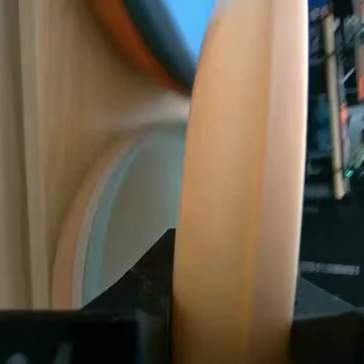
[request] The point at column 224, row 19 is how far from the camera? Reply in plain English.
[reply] Close to 6.1 cm.
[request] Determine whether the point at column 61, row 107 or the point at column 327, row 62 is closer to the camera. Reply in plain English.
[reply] The point at column 61, row 107.
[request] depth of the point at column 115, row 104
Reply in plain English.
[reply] The depth is 19.3 cm.
